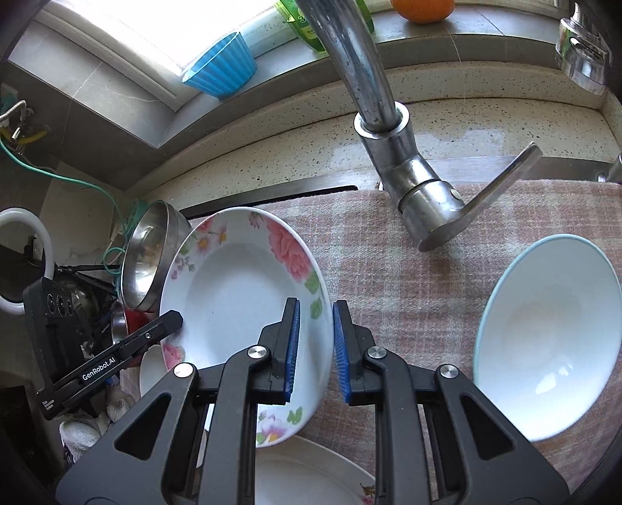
Work out how far point x=288, y=161 is from the camera's viewpoint. (in meters) 0.305 m
Check: point x=433, y=117 nearer than 0.5 m to camera? Yes or no? yes
From where this photo was taken, how far away is point x=148, y=135 in meters? 0.369 m
Which one is more in the foreground, point x=130, y=311 or point x=178, y=370? point x=178, y=370
How much distance separates the camera from point x=214, y=183 in meters? 0.380 m
So how far away from us is point x=245, y=376 in this picture in meters? 0.066 m
